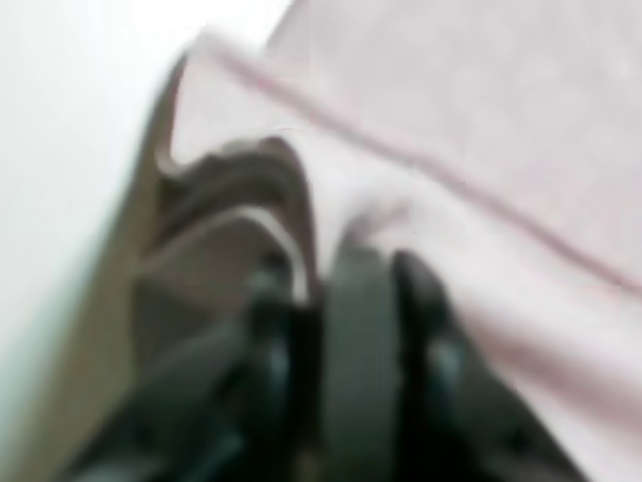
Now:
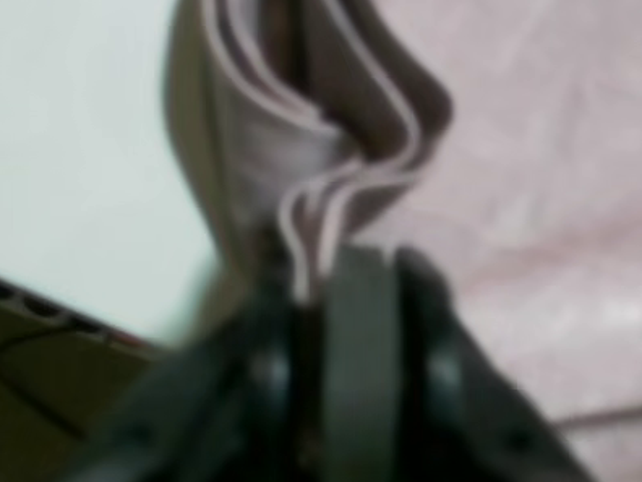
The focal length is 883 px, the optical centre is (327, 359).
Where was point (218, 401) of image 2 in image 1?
on the gripper
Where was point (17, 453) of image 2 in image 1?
out of view
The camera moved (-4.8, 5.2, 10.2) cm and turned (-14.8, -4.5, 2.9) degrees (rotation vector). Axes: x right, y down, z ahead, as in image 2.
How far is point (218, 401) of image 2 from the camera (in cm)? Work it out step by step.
In image 1: it moves with the camera, so can't triangulate
Depth ≈ 9.3 cm
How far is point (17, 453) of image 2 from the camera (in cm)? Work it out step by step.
In image 1: out of view, so can't triangulate
Depth ≈ 76.5 cm
